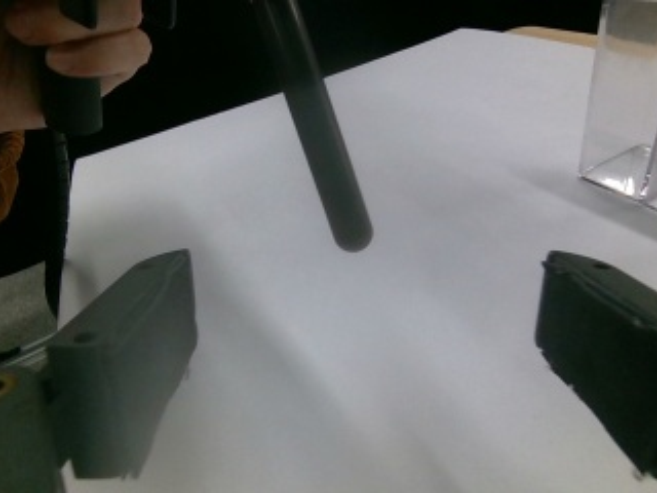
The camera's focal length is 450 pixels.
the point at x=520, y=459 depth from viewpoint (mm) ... 152
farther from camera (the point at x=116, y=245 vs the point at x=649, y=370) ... point at x=116, y=245
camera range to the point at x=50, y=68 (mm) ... 183
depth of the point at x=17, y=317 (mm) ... 1354
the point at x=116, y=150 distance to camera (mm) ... 471
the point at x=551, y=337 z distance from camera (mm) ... 91
